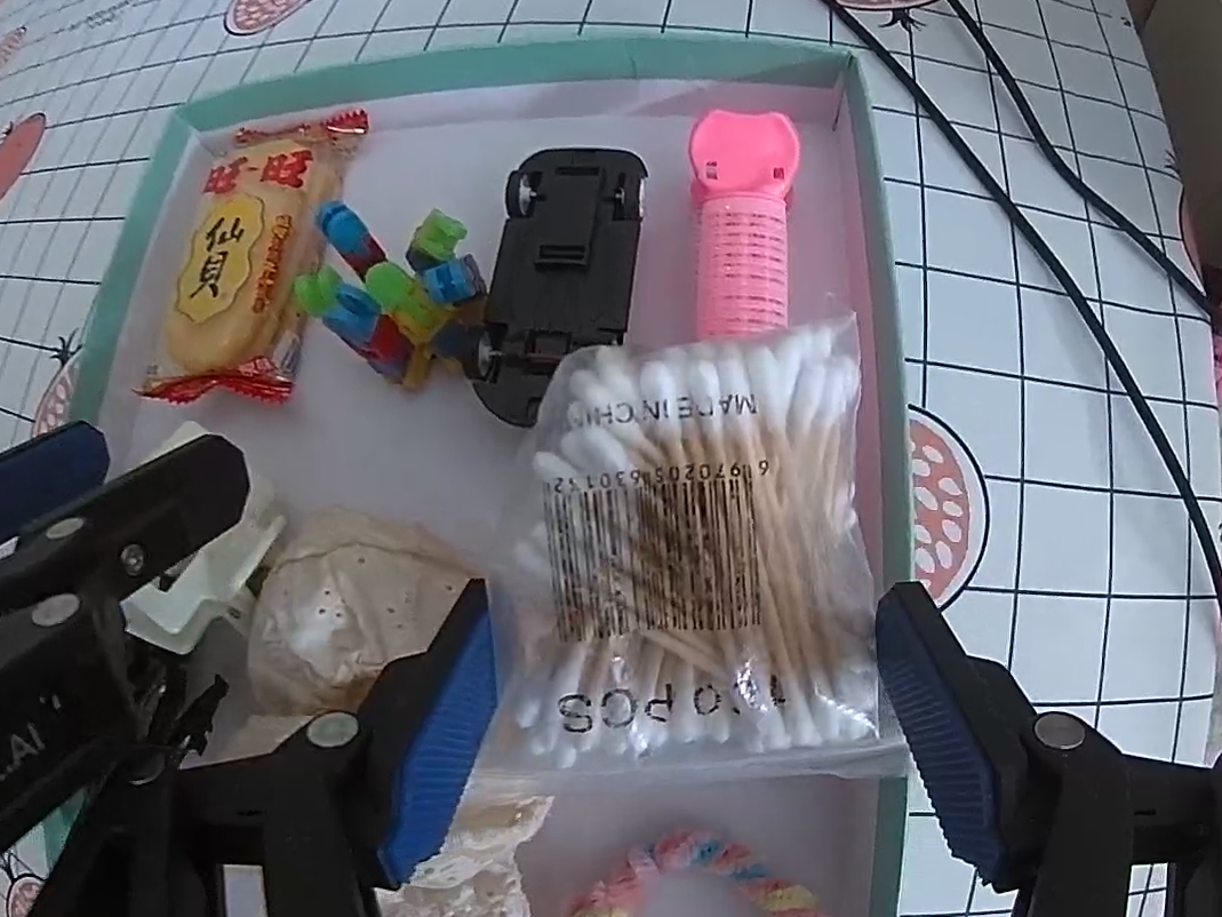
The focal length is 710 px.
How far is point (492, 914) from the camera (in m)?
0.114
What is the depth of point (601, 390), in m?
0.110
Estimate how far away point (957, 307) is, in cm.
18.6
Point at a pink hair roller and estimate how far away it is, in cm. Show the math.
Pixel: (742, 159)
Edge pixels: (700, 224), (787, 224)
Apparent size = 787 - 700 = 87 px
Physical size: about 2.1 cm
Depth = focal length * physical size / apparent size = 710 * 2.1 / 87 = 17.1 cm
